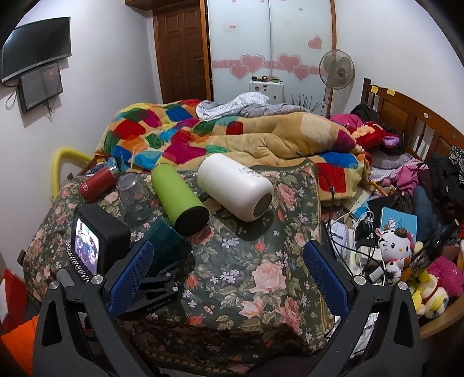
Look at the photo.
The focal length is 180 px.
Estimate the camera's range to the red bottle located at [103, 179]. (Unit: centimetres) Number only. 39.5
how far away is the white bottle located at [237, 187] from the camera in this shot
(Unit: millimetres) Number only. 284
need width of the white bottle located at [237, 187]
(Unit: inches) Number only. 3.1
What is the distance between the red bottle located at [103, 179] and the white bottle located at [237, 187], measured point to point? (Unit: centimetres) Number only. 36.1
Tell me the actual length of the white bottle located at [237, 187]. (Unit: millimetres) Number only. 145
